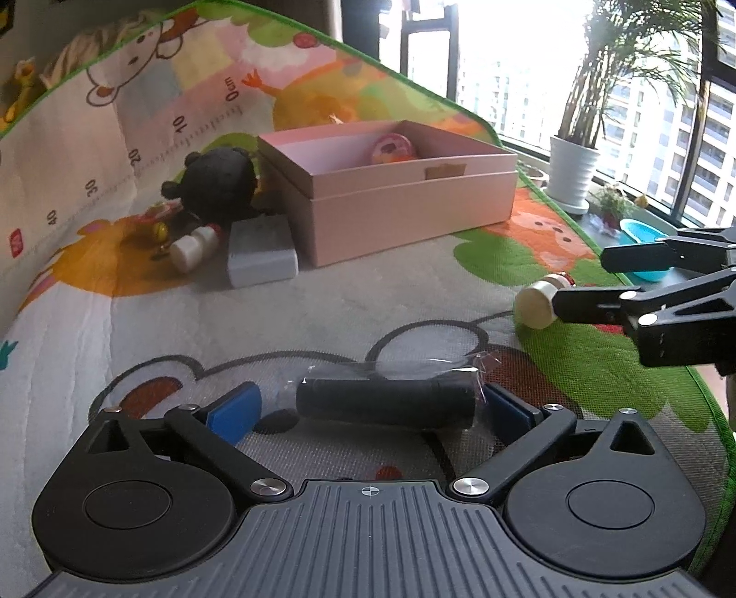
Input: I'd like the distance from the camera to point (366,332). Answer in cm. Round it.
Output: Around 19 cm.
Input: Depth reading at point (227,170)? Answer in cm. Round it.
Output: Around 28 cm.
Input: Tell me which of point (615,97) and point (230,78) sits nearer to the lens.
Output: Point (230,78).
Input: Estimate the camera's range to point (663,305). Answer in cm. Round it.
Output: Around 10 cm.
Input: please estimate depth for point (532,72)
Answer in cm. Round it.
Output: Around 190 cm.
Input: Looking at this photo, what's the depth of point (135,371)? Answer in cm. Round it.
Output: Around 16 cm.
